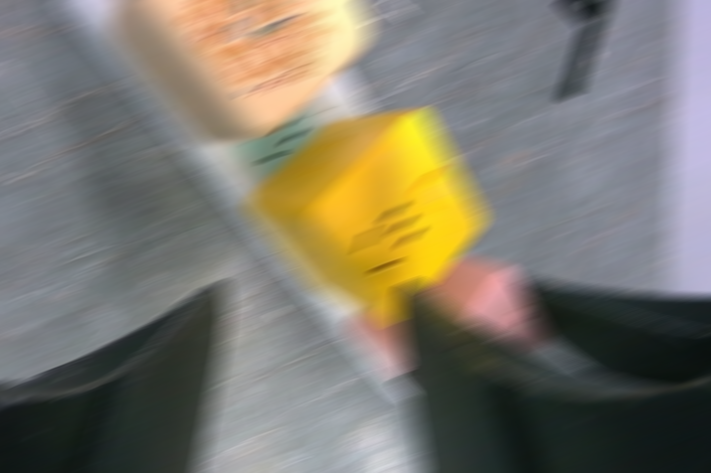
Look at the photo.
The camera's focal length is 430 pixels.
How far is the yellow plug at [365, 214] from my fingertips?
3.3 centimetres
